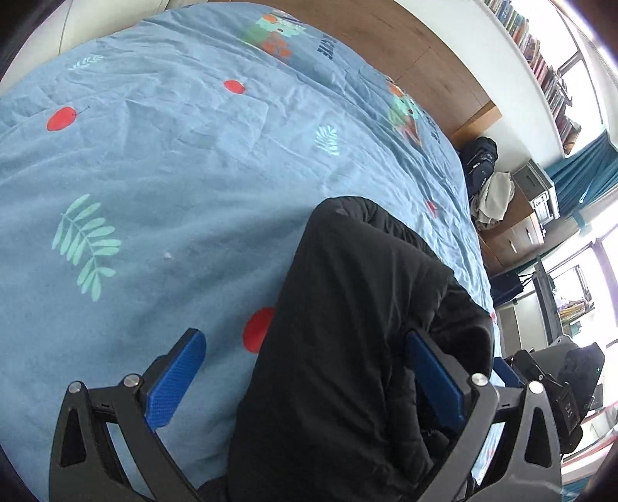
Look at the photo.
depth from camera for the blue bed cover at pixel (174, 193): Looks like 18.0 centimetres.
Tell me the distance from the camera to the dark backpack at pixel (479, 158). Looks like 91.0 centimetres.
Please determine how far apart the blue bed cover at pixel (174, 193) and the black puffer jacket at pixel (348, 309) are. Close to 17.3 centimetres.
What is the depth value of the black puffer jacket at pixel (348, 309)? Somewhere near 11.3 centimetres.
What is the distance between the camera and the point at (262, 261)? It's 20.4 centimetres away.
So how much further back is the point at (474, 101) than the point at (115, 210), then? Something like 63.5 centimetres.
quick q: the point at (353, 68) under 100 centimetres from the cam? yes
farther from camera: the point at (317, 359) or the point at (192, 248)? It would be the point at (192, 248).
